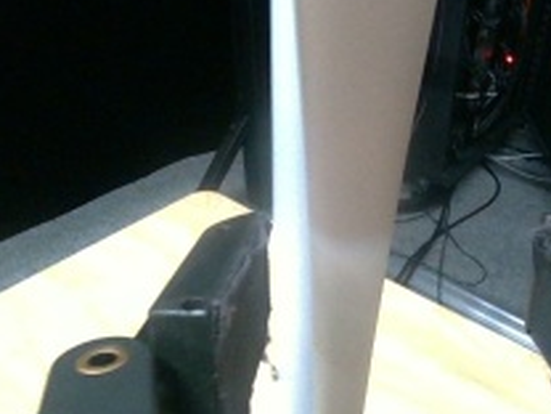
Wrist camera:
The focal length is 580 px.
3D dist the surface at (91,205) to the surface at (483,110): 4.3 feet
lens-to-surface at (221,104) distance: 6.3 feet
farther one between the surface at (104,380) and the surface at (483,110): the surface at (483,110)
